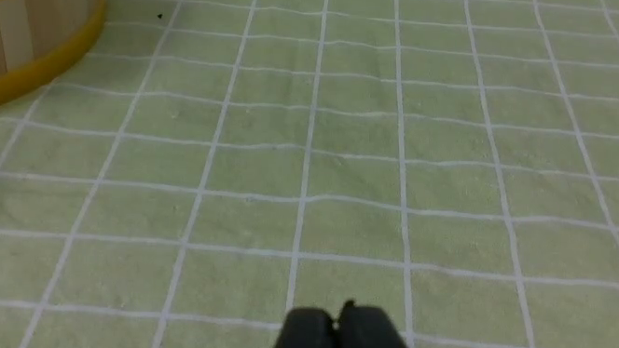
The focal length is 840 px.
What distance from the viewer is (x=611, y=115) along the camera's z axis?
0.463 meters

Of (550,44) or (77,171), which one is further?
(550,44)

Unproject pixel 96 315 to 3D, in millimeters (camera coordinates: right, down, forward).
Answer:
(-79, 53, 314)

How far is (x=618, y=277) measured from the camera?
0.357 m

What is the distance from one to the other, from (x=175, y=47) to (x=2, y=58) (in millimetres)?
104

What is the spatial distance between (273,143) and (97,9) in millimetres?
155

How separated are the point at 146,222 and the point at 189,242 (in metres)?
0.022

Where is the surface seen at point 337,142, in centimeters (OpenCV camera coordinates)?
(1.4, -1.6, 41.9)

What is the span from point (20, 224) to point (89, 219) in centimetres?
2.8

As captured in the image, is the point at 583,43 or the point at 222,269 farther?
the point at 583,43

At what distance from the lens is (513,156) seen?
1.387ft

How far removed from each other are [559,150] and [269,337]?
0.198m

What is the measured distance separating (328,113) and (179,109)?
3.06 inches

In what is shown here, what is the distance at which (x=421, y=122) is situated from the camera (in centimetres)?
44.2

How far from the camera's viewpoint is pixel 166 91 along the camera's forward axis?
0.447 m

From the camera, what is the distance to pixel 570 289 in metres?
0.348

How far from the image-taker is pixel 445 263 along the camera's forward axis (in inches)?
13.91

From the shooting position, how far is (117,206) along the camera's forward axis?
1.197 feet

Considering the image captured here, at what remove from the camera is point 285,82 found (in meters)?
0.465

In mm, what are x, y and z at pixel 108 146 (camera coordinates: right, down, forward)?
(-96, -13, 400)

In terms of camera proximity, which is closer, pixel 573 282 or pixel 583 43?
pixel 573 282
